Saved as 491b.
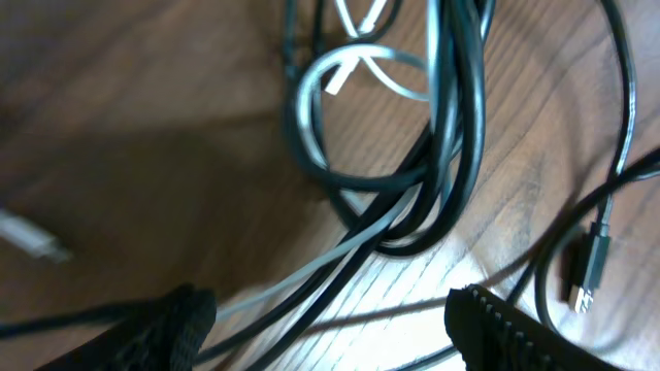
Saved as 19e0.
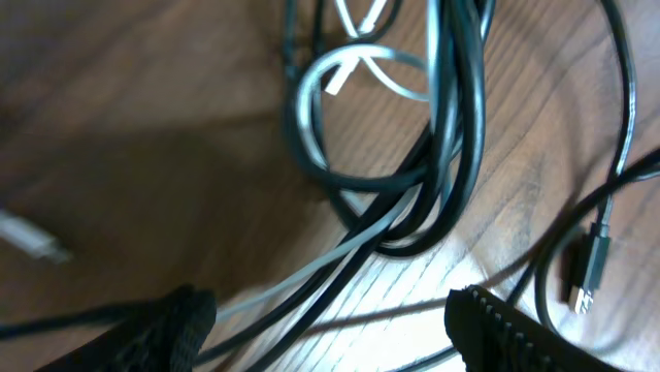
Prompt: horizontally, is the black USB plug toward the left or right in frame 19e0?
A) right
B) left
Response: A) right

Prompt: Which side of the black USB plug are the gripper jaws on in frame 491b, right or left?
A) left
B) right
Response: A) left

